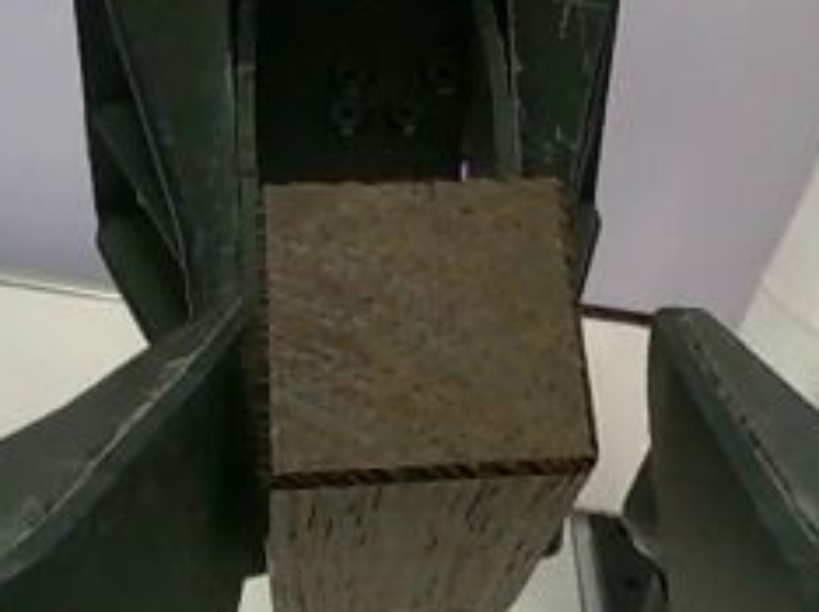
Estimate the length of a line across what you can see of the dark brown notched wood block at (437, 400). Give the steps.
Physical span: about 2.7 cm
Edge pixels: (269, 406), (587, 396)
Span in pixels = sqrt((587 - 269)^2 + (406 - 396)^2) = 318 px
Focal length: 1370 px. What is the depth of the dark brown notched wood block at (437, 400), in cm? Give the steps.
Distance = focal length * physical span / span in pixels = 1370 * 2.7 / 318 = 11.6 cm
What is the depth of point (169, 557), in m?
0.110
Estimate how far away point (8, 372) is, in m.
0.753
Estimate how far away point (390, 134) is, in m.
0.219
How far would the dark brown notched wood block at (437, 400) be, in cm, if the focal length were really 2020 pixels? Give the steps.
Distance = focal length * physical span / span in pixels = 2020 * 2.7 / 318 = 17.2 cm
